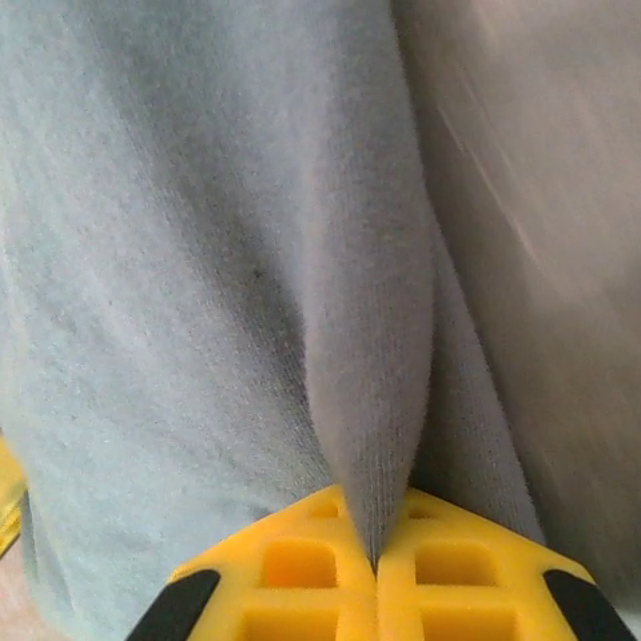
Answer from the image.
To center on the t-shirt located at 147,267, the arm must translate left.
For the arm to point straight at the t-shirt located at 147,267, its up/down shift in the gripper's own frame is 0.028 meters up.
Along the gripper's pointing direction, the t-shirt located at 147,267 lies ahead of the fingertips by 0.050 meters.
